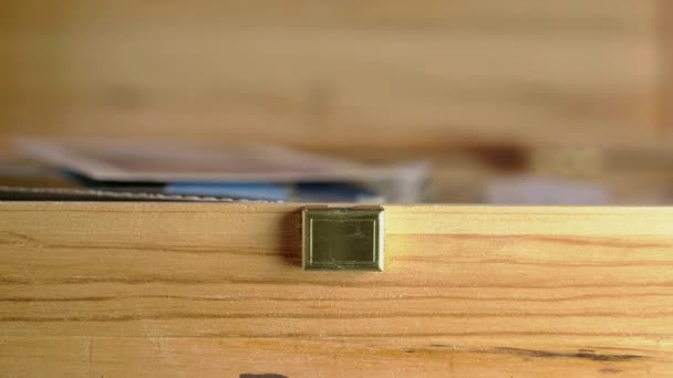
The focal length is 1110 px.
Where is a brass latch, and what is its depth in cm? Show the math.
Position in the image: (342, 238)
Edges: (302, 237), (382, 239)
Size in pixels = sqrt((382 - 302)^2 + (239 - 237)^2) = 80 px
Real size: about 2.4 cm
Depth = focal length * real size / size in pixels = 1110 * 2.4 / 80 = 33.3 cm
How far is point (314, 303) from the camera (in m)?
0.340
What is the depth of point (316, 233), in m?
0.335
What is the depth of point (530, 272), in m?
0.339
